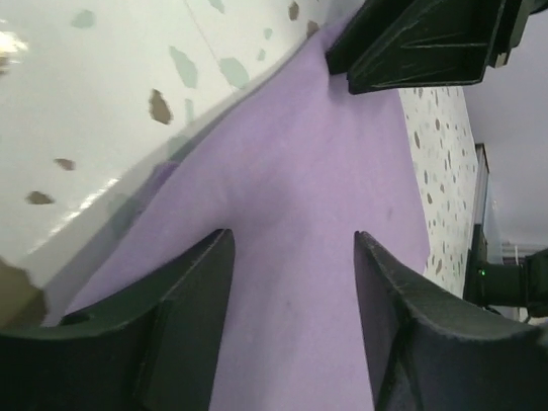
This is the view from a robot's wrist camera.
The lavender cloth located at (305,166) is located 0.060m from the end effector's fingertips.
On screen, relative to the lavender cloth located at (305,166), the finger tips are lower.
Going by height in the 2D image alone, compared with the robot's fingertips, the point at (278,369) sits lower.
